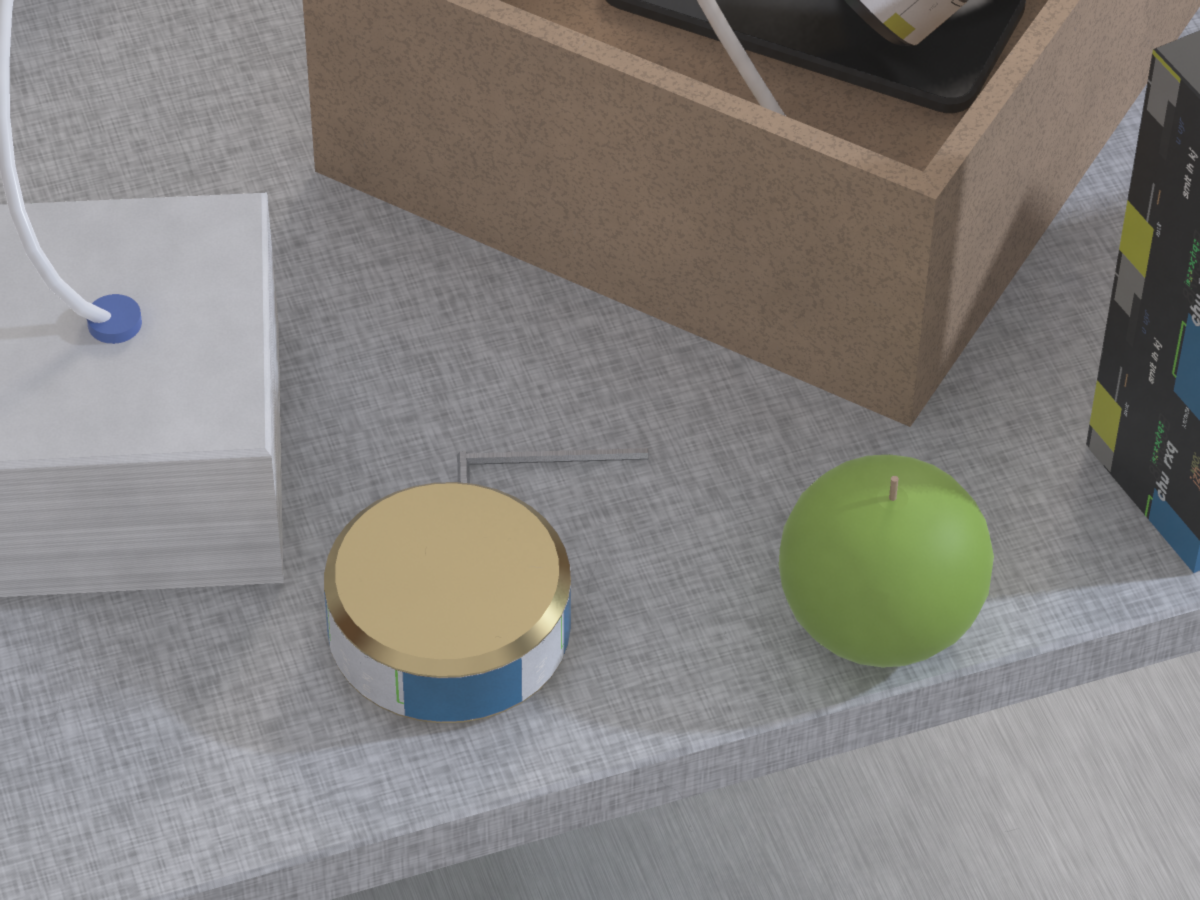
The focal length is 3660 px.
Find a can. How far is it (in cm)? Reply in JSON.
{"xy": [448, 602], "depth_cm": 124.7}
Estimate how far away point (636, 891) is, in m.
2.24
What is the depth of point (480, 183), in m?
1.38
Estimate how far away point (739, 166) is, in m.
1.29
